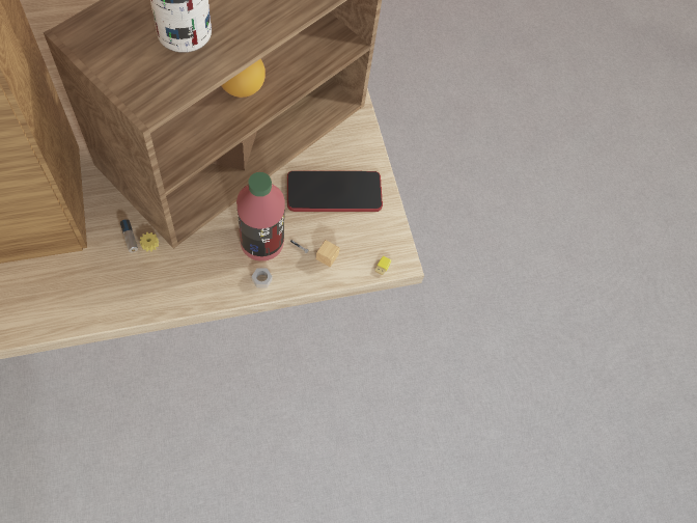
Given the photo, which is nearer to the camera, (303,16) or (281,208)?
(303,16)

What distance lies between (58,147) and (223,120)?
0.223 metres

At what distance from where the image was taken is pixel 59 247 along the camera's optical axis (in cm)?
108.2

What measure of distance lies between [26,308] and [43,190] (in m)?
0.202

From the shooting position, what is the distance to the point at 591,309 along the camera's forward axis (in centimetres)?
215.7

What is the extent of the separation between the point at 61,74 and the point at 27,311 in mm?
334

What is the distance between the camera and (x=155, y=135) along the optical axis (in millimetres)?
1027

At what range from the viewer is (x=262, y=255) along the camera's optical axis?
1.107 metres

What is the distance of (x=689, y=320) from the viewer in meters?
2.169

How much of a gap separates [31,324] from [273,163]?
0.427 meters

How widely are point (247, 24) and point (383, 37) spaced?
65.67 inches

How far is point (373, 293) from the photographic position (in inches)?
83.55

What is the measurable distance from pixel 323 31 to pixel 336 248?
323 millimetres

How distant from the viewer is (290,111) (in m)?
1.235

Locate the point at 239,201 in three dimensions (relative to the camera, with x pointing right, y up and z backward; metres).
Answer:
(-0.147, 0.080, -1.023)

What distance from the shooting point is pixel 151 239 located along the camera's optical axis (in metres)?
1.109

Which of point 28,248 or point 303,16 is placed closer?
point 303,16

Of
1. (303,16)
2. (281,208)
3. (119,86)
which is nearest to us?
(119,86)

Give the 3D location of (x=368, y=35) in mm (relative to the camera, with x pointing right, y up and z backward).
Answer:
(29, 329, -1114)

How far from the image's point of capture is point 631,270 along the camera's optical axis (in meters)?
2.223

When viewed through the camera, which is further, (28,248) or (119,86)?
(28,248)

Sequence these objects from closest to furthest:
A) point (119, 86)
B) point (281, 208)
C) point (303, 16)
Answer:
point (119, 86) → point (303, 16) → point (281, 208)

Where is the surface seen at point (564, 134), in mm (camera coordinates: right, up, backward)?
(677, 398, -2419)
